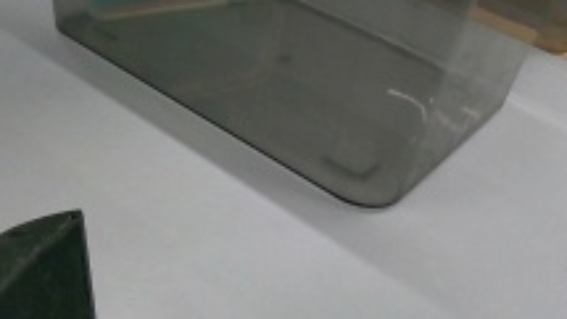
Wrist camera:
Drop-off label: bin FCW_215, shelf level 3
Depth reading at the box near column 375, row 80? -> approx. 8.3 inches
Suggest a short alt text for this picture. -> Clear grey container on a white surface
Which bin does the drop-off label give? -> The label gives bin FCW_215.
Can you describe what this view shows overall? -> A see-through, smoky grey container with rounded corners sits on a plain white surface. A dark, pointed piece, probably part of the gripper, pokes in at the lower left. Some brownish and tan shapes are partly visible along the top of the view.
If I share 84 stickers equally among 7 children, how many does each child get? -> Each child gets 12 stickers.
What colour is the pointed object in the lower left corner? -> Very dark green, almost black
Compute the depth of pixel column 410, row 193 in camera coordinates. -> approx. 10.0 inches
